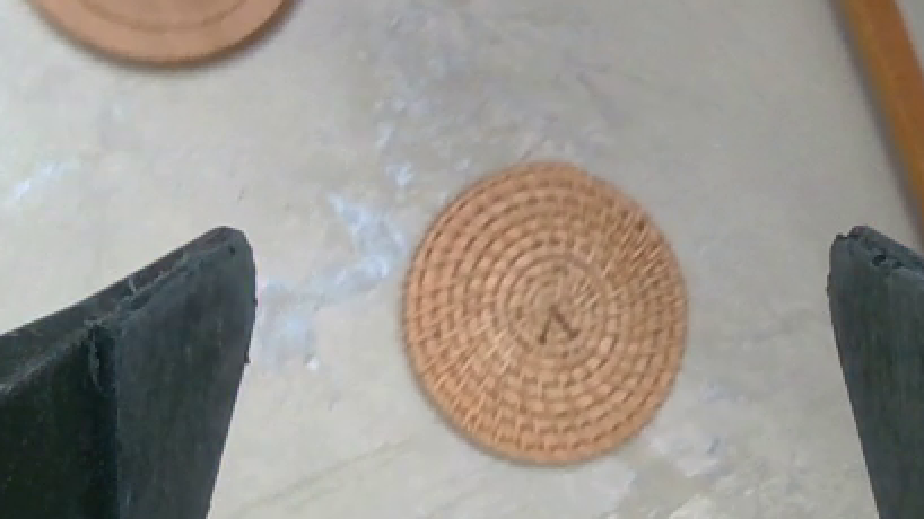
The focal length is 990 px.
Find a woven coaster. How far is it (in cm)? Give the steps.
Pixel: (543, 312)
Edges: (444, 213), (650, 419)
Span in pixels = sqrt((650 - 444)^2 + (419 - 213)^2) = 291 px
Actual span: about 9.9 cm
Distance from the camera = focal length * actual span / span in pixels = 990 * 9.9 / 291 = 33.7 cm
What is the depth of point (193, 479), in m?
0.123
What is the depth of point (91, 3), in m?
0.301
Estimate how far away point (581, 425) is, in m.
0.327
